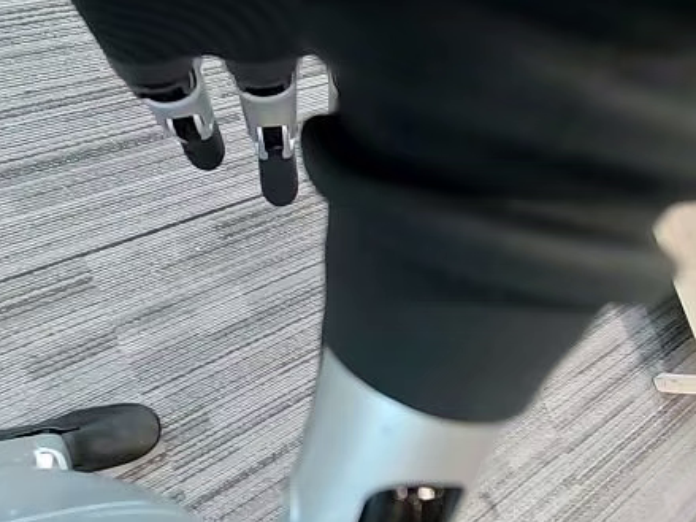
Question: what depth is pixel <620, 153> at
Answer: 5.4 cm

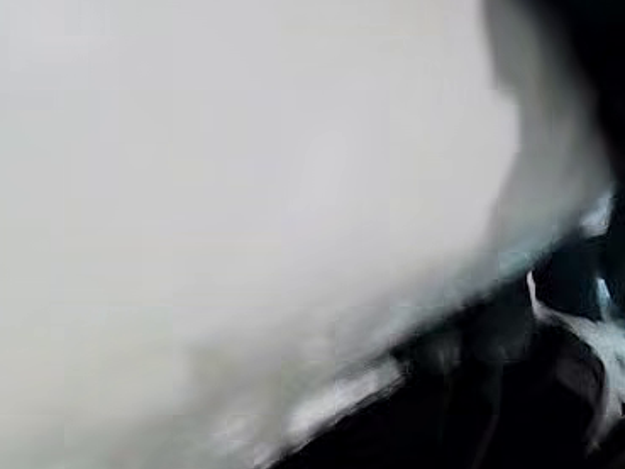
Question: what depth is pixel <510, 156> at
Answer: 6.2 cm

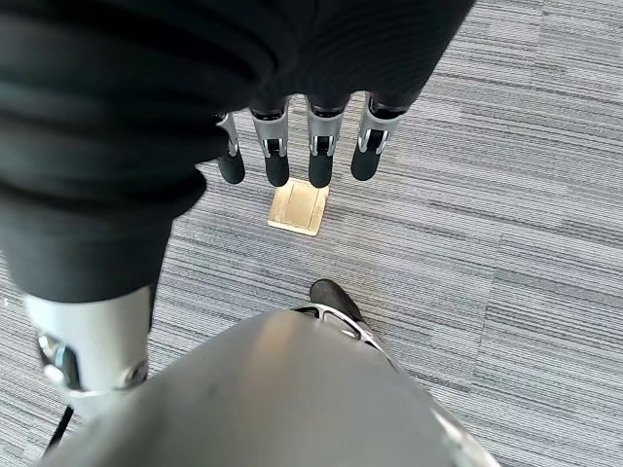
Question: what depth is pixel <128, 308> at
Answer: 6.6 cm

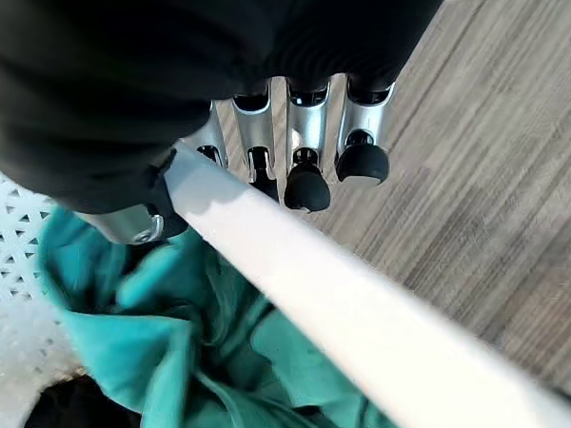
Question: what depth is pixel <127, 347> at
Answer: 11.9 cm

